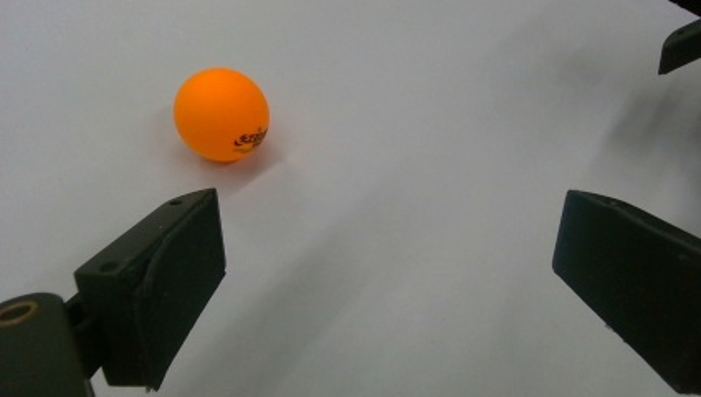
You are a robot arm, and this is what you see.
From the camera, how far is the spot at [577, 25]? ~29.2 cm
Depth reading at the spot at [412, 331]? ~14.8 cm
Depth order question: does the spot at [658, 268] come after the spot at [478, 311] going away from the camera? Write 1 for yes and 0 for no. 0
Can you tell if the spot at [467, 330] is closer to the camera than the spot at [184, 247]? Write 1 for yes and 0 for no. 0
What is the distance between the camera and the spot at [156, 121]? ~17.5 cm
